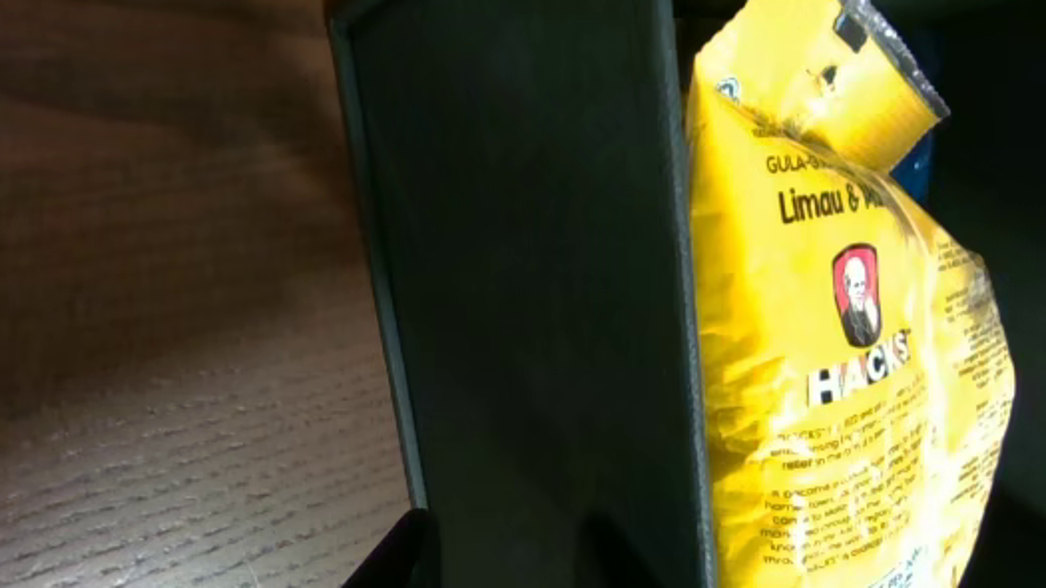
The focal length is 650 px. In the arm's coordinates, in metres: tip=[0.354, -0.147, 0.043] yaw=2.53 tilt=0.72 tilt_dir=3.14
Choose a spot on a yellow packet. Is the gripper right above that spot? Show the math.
Yellow packet: at (859, 379)
Where the gripper would land: (345, 452)
Error right in the picture ≈ 0.059 m
Error up in the picture ≈ 0.022 m
Picture right, in the arm's axes = (cos(yaw), sin(yaw)) = (cos(2.53), sin(2.53)) = (-0.819, 0.574)
Picture up, in the arm's axes = (-sin(yaw), cos(yaw)) = (-0.574, -0.819)
Move = error right · picture right + error up · picture up = 0.059 · (-0.819, 0.574) + 0.022 · (-0.574, -0.819) = (-0.061, 0.016) m
Target = tip + move = (0.354, -0.147) + (-0.061, 0.016) = (0.293, -0.131) m
Length of the move = √((-0.061)² + 0.016²) = 0.063 m
Lined up (within 0.02 m)? 0.063 ≥ 0.02, so no
